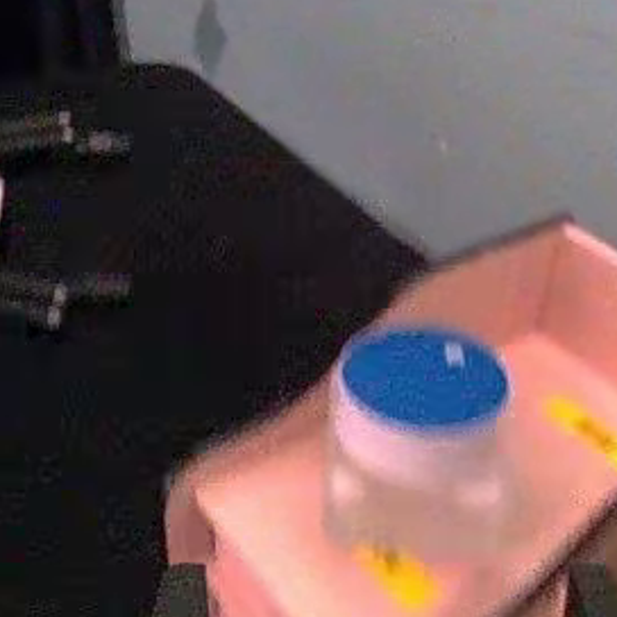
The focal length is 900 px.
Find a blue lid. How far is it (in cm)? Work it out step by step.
Location: (425, 377)
Edge pixels: (341, 378), (506, 378)
Size in pixels = 506 - 341 = 165 px
Physical size ~ 5.0 cm
Depth = focal length * physical size / size in pixels = 900 * 5.0 / 165 = 27.3 cm
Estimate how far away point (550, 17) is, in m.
0.451
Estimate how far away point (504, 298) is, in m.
0.366
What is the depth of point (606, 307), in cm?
35.7
